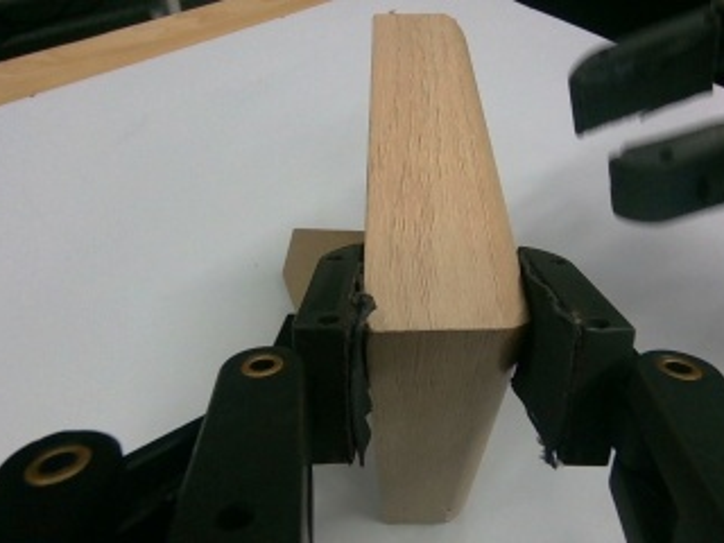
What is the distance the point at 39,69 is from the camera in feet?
1.250

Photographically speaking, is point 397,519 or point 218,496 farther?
point 397,519

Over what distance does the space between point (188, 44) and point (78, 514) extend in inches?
17.28

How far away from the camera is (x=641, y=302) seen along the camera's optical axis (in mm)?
237

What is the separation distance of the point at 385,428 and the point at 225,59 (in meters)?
0.342

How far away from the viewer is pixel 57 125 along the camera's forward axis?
30.5cm

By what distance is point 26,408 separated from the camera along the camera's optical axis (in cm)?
19.1

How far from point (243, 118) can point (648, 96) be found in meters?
0.248

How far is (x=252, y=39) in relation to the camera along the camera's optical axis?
393 millimetres

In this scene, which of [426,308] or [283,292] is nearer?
[426,308]

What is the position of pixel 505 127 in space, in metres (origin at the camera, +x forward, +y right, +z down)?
(0.334, 0.100, -0.100)

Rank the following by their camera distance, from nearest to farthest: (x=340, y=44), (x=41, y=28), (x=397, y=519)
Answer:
(x=397, y=519)
(x=340, y=44)
(x=41, y=28)

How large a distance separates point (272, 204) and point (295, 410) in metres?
0.217

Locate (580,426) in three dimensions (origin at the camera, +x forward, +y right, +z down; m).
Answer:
(0.074, 0.034, 0.024)

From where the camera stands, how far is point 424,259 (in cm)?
8.7

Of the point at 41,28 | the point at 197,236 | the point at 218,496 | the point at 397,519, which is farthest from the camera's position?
the point at 41,28

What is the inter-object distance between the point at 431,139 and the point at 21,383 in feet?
0.616

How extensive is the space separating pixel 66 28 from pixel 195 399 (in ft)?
6.173

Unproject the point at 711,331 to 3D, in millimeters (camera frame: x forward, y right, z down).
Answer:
(228, 171, 29)

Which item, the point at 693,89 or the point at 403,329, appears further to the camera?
the point at 693,89

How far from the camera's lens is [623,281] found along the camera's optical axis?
0.246 m

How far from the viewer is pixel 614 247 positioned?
0.262m

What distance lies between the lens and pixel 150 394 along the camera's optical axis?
0.196 meters
